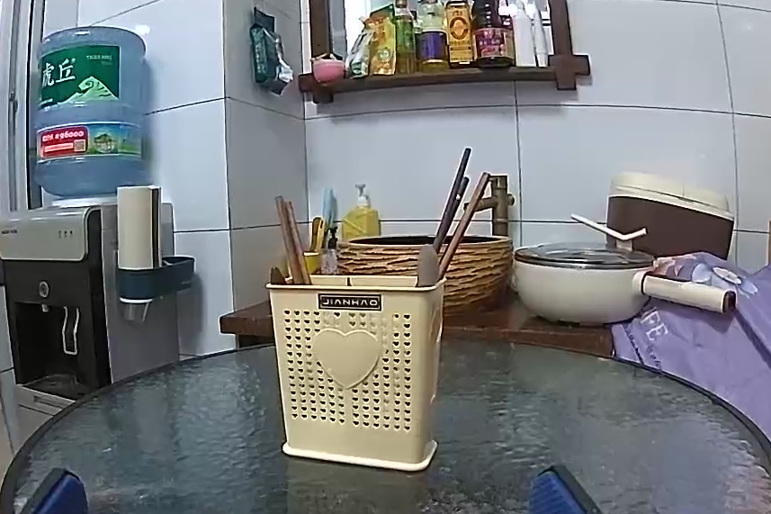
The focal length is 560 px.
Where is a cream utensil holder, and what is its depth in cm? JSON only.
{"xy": [358, 340], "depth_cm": 44.5}
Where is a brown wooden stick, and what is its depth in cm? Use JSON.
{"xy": [458, 238], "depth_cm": 47.5}
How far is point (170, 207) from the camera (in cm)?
128.3
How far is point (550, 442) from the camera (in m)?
0.482
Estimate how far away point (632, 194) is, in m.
1.006
